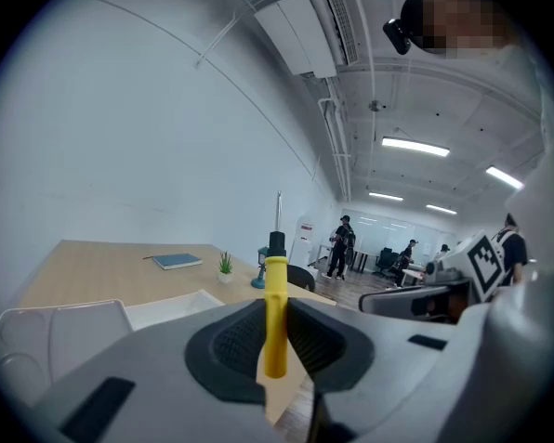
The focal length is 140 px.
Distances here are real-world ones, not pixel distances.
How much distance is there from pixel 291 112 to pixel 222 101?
4.136 feet

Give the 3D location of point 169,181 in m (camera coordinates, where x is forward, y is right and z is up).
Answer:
(0.733, -0.668, 0.257)

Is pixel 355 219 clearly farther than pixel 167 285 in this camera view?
Yes

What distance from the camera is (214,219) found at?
108.1 centimetres

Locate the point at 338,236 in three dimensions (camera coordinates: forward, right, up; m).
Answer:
(3.510, 1.632, -0.385)

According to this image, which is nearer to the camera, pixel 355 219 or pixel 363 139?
pixel 363 139

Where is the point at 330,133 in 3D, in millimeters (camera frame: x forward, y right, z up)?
(2173, 941, 1564)

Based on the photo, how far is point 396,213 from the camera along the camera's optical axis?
4.149 meters

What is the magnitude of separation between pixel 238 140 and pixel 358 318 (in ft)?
4.577

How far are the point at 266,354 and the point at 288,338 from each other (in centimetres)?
2.2

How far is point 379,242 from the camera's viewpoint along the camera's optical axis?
429.6 cm

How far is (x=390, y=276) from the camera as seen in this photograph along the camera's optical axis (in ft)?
12.696

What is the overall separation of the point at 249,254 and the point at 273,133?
148.0cm

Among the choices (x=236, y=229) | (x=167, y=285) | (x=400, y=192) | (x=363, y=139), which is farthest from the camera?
(x=400, y=192)

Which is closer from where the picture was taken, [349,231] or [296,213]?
[296,213]

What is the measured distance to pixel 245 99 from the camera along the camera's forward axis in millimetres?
1101

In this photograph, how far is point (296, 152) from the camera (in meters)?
2.113

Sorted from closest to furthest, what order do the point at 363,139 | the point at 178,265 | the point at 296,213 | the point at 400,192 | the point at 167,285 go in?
1. the point at 167,285
2. the point at 178,265
3. the point at 296,213
4. the point at 363,139
5. the point at 400,192

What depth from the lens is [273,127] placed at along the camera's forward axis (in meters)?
1.540

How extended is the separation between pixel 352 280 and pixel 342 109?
153.85 inches

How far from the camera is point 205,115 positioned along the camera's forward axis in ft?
2.732

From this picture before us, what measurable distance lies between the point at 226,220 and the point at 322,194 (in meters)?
2.983

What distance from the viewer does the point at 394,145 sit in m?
1.843
